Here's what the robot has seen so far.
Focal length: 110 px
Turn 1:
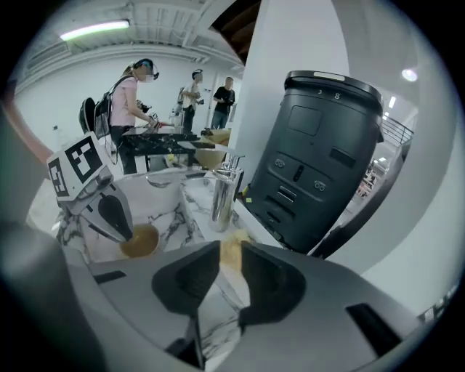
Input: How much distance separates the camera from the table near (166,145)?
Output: 64.8 centimetres
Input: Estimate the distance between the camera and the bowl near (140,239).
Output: 25.8 centimetres
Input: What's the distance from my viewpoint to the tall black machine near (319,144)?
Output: 37.6 centimetres
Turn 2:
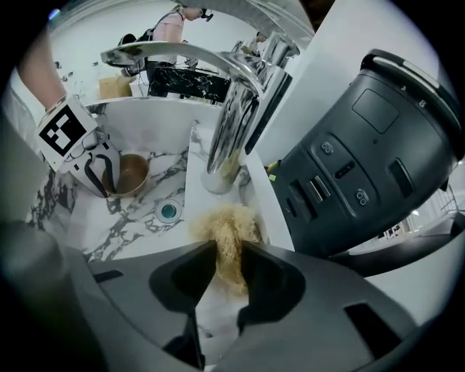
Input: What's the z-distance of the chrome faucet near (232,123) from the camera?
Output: 8.4 centimetres
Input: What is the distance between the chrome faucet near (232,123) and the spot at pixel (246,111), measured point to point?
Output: 1.6 centimetres
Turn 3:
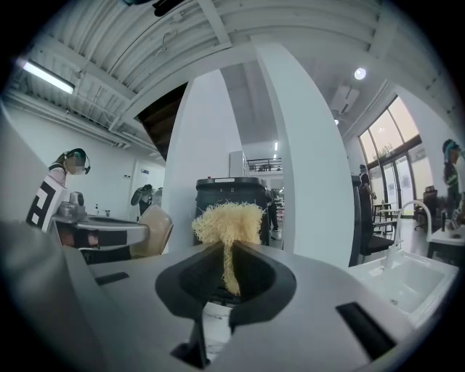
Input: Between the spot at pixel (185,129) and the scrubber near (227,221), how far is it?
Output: 103.4 centimetres
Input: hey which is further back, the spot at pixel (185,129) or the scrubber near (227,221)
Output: the spot at pixel (185,129)
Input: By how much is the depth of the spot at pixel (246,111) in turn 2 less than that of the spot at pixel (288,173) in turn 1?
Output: 44.6 centimetres
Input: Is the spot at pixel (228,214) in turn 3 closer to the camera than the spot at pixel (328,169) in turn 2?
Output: yep
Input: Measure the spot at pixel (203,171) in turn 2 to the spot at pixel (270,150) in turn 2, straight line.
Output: 67.7 centimetres
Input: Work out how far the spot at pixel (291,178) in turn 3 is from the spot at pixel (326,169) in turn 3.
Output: 11.2 centimetres
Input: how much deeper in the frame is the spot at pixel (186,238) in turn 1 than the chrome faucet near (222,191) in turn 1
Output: 14.1 centimetres
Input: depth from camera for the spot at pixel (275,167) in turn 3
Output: 522.8 centimetres
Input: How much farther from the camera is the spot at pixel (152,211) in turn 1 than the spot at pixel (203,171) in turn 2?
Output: 18.3 centimetres
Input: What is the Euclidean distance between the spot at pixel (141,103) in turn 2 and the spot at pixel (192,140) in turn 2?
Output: 17.7 centimetres
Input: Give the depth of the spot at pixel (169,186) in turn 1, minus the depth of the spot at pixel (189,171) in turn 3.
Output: -61.0 centimetres
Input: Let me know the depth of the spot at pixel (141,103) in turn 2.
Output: 18.2 centimetres
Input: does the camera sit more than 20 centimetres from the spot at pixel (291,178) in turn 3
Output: yep
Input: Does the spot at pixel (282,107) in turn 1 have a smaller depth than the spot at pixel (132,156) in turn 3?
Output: yep
